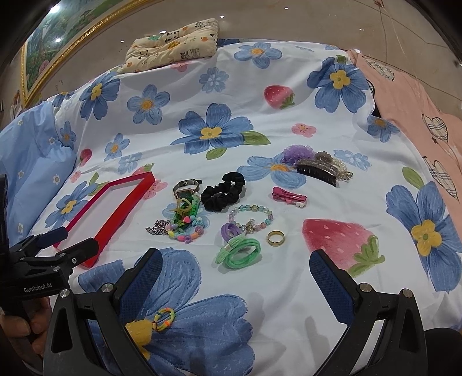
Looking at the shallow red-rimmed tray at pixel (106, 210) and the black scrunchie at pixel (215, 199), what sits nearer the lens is the black scrunchie.
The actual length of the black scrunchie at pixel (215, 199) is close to nine centimetres.
